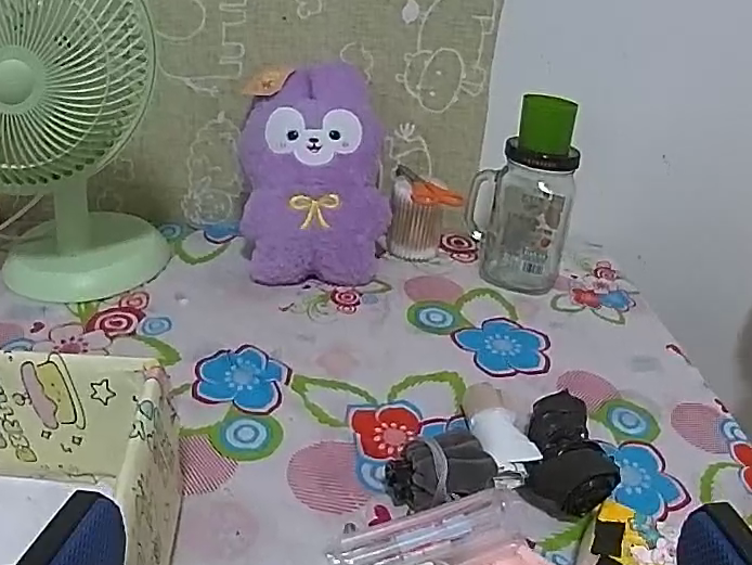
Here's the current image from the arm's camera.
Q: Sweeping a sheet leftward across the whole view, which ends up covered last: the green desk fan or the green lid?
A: The green desk fan
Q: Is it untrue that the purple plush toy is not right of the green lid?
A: No
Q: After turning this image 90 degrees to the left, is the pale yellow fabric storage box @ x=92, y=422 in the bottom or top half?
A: Bottom
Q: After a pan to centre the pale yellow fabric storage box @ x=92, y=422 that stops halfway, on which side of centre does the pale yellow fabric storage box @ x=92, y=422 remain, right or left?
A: Left
